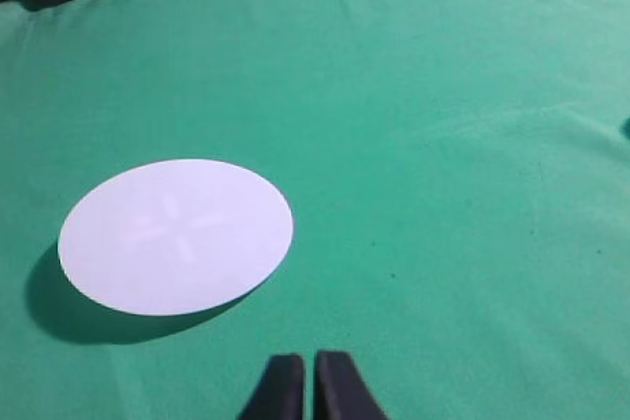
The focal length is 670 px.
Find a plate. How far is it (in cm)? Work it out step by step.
Pixel: (177, 238)
Edge pixels: (59, 237), (293, 237)
Size in the image = 293 - 59 = 234 px
Real size ≈ 9.9 cm
Distance from the camera = focal length × real size / size in the image = 670 × 9.9 / 234 = 28.3 cm
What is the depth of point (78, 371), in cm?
24.7
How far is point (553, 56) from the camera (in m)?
0.360
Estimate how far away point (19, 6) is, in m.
0.502
